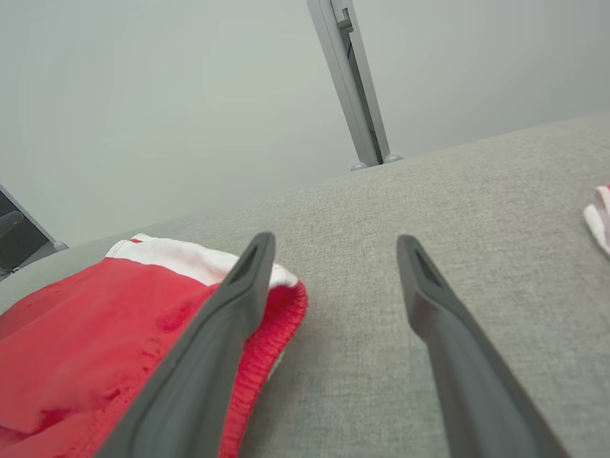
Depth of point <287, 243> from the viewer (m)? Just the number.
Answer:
0.245
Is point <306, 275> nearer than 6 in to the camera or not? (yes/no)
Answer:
No.
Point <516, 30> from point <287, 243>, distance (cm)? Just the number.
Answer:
48.4
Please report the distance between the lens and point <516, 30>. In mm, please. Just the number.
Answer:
421
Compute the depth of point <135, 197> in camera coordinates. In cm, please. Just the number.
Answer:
81.3
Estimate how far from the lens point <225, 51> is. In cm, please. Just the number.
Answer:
55.6
